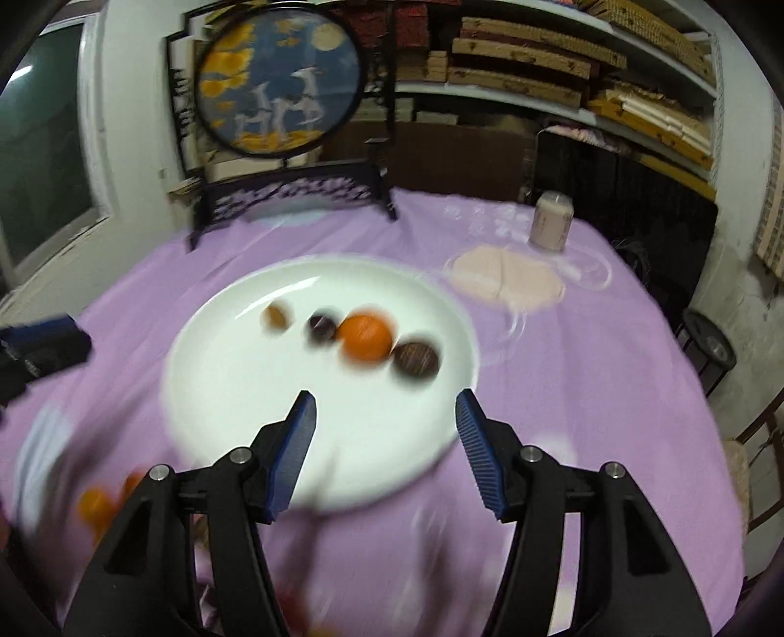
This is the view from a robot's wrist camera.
- To bring the camera into contact with one of the brownish fruit at (276, 316) or the pale jar, which needs more travel?
- the pale jar
- Which way would you flick the pale jar, right or left from the camera's view, to shrink its gap to the brownish fruit at (276, 316)?
- left
- Would pushing the orange at (366, 338) toward the pale jar send it rightward in this image?
- yes
- If the items were listed from top to bottom as they appear in the image, would the orange at (366, 338) come before the pale jar?
- no
